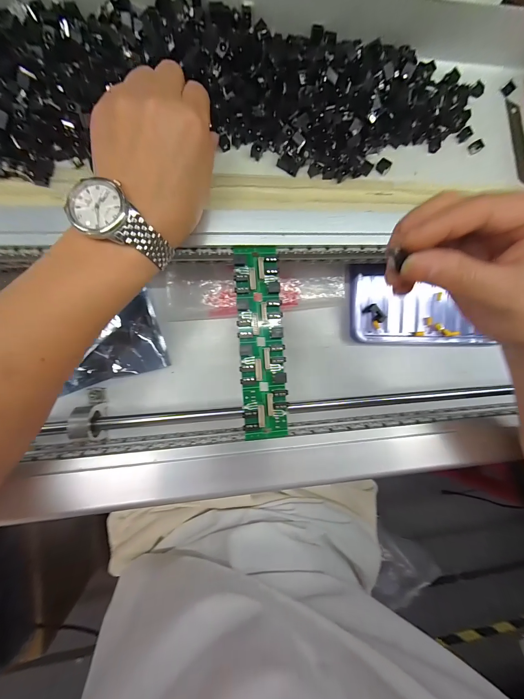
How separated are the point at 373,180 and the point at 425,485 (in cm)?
101.7

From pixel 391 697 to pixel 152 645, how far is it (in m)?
0.17

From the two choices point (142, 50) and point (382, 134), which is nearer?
point (142, 50)

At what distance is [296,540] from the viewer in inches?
14.09

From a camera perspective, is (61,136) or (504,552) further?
(504,552)

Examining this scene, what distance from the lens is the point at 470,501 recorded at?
87.7cm

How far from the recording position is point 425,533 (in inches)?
39.52

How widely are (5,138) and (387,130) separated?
13.05 inches

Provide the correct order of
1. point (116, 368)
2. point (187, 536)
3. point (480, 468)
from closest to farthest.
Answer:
point (116, 368) → point (187, 536) → point (480, 468)

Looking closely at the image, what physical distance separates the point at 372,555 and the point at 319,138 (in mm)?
543

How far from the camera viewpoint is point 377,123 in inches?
10.53

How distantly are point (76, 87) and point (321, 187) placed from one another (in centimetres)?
21.9

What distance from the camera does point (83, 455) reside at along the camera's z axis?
24.7cm

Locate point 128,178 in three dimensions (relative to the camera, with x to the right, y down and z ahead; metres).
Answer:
(-0.087, -0.112, 0.185)

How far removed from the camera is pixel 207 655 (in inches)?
8.21

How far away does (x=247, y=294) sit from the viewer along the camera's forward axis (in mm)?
275

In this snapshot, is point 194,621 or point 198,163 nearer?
point 198,163

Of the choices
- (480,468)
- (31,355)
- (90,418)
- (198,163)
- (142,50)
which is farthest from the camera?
(480,468)

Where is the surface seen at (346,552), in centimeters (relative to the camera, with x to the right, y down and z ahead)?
(11.8, 28.3, 39.4)

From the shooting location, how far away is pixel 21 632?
48.0 centimetres

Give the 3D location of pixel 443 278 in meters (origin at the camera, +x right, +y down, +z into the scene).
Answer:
(0.098, -0.038, 0.152)

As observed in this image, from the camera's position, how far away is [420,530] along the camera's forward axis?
1.00m

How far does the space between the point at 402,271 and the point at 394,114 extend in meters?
0.21
